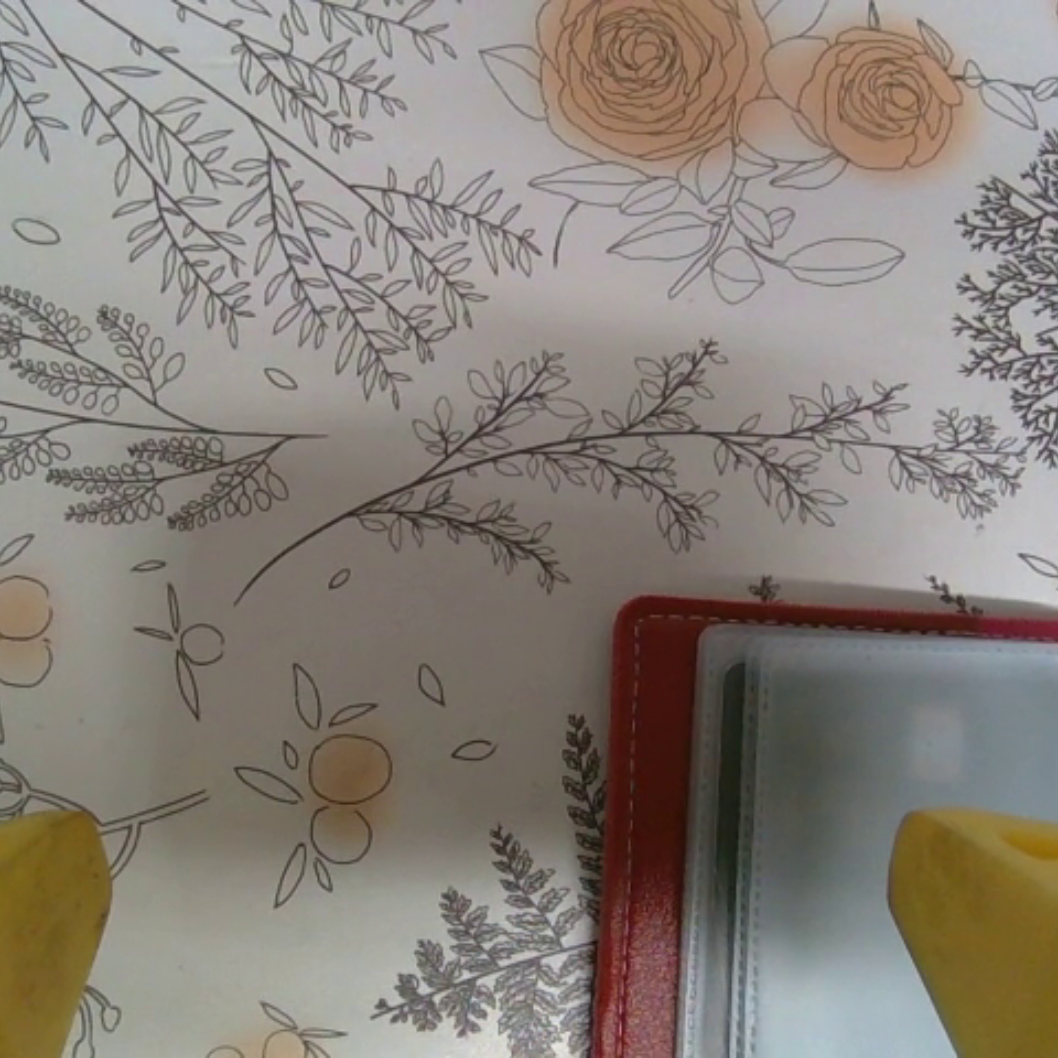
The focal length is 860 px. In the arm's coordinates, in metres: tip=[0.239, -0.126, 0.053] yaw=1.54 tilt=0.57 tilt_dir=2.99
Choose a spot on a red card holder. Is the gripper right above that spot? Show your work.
Red card holder: at (655, 629)
Where the gripper would land: (509, 780)
Offset right in the picture ≈ 0.023 m
Offset up in the picture ≈ 0.024 m
Picture right, in the arm's axes = (cos(yaw), sin(yaw)) = (cos(1.54), sin(1.54)) = (0.031, 1.000)
Picture up, in the arm's axes = (-sin(yaw), cos(yaw)) = (-1.000, 0.031)
Move = offset right * picture right + offset up * picture up = 0.023 * (0.031, 1.000) + 0.024 * (-1.000, 0.031) = (-0.023, 0.024) m
Target = tip + move = (0.239, -0.126) + (-0.023, 0.024) = (0.216, -0.102) m
Length of the move = sqrt((-0.023)^2 + 0.024^2) = 0.033 m
Lined up (within 0.02 m)? 0.033 >= 0.02, so no
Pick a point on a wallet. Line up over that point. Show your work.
Wallet: at (779, 732)
Where the gripper would land: (509, 780)
Offset right in the picture ≈ 0.043 m
Offset up in the picture ≈ 0.006 m
Picture right, in the arm's axes = (cos(yaw), sin(yaw)) = (cos(1.54), sin(1.54)) = (0.031, 1.000)
Picture up, in the arm's axes = (-sin(yaw), cos(yaw)) = (-1.000, 0.031)
Move = offset right * picture right + offset up * picture up = 0.043 * (0.031, 1.000) + 0.006 * (-1.000, 0.031) = (-0.005, 0.043) m
Target = tip + move = (0.239, -0.126) + (-0.005, 0.043) = (0.234, -0.083) m
Length of the move = sqrt((-0.005)^2 + 0.043^2) = 0.043 m
Lined up to begin with (within 0.02 m)? 0.043 >= 0.02, so no
